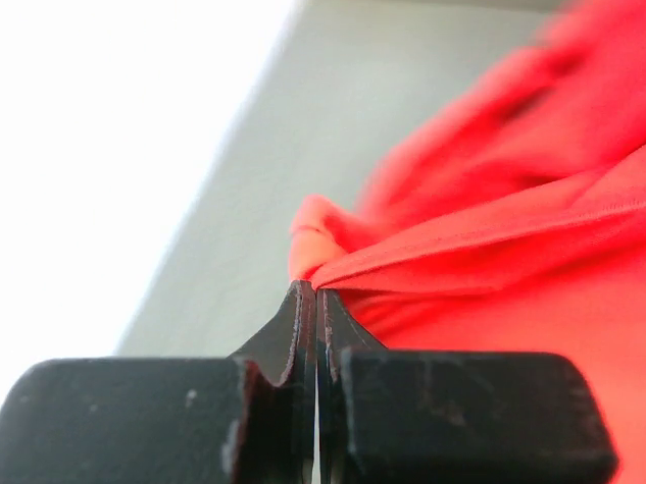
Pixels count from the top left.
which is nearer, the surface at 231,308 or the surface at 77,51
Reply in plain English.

Looks like the surface at 77,51.

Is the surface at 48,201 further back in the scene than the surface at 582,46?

Yes

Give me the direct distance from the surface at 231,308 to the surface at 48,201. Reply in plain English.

About 5.7 inches apart.

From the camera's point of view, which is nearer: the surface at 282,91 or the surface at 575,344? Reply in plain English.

Should be the surface at 575,344.

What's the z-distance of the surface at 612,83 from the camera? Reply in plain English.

It's 7.0 inches away.

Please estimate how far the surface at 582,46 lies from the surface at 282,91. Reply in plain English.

approx 8.4 inches

